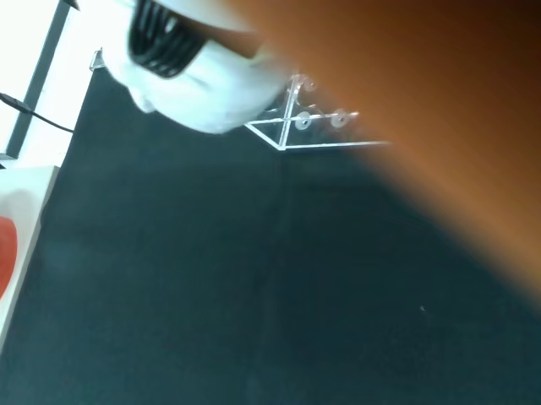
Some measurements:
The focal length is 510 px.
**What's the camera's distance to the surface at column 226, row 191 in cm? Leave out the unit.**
31.2

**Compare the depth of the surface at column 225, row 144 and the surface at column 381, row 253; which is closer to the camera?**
surface at column 381, row 253

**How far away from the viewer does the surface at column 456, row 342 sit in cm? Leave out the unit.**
20.9

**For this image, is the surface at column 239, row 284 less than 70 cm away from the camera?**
yes

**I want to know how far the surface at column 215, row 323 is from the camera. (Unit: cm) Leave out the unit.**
28.2

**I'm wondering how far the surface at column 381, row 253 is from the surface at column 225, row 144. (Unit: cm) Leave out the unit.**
13.3

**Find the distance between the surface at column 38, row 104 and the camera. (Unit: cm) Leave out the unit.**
210.3

